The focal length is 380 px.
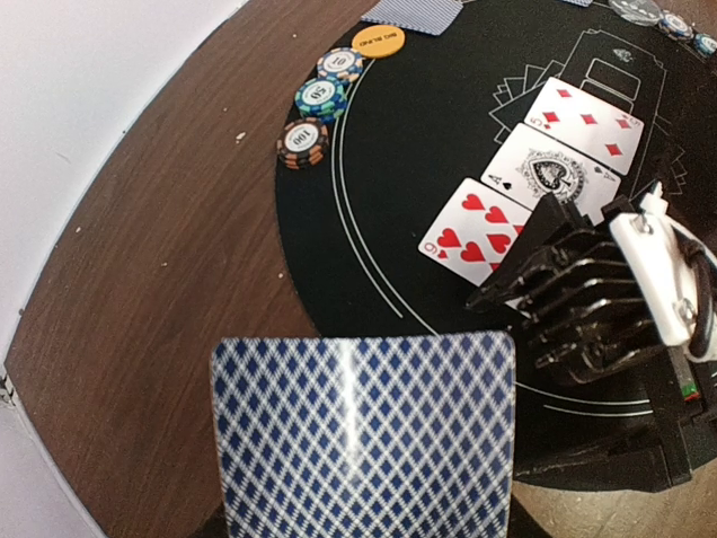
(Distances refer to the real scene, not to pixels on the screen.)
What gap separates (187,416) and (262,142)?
222 mm

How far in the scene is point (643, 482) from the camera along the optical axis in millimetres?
100

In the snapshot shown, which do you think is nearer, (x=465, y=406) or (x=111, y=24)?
(x=465, y=406)

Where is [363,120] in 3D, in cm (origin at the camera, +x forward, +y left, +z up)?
(27.9, -0.4, 11.5)

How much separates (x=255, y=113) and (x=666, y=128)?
13.82 inches

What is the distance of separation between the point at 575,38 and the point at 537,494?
36.5 cm

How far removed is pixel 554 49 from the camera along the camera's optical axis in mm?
265

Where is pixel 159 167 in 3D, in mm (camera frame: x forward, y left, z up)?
(326, 193, 99)

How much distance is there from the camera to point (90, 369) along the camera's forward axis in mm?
271

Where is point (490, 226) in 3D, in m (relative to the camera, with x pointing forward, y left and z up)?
(0.227, -0.083, 0.027)

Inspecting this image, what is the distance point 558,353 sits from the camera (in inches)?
3.05

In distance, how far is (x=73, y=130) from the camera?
1.078 feet

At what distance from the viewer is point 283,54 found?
1.106 ft

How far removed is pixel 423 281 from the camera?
0.227 m

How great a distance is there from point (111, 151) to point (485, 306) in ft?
1.387

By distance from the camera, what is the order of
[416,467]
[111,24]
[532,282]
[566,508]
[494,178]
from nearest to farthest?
[416,467] < [532,282] < [566,508] < [494,178] < [111,24]

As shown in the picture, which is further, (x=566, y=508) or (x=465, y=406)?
(x=566, y=508)

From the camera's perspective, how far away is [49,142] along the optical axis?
1.011ft

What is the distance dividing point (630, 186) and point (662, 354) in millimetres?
156

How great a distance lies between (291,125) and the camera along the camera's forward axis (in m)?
0.281

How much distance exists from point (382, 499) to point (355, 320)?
17.3 centimetres

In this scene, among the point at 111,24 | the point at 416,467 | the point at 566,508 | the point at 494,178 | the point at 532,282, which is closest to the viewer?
the point at 416,467

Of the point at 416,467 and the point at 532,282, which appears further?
the point at 532,282
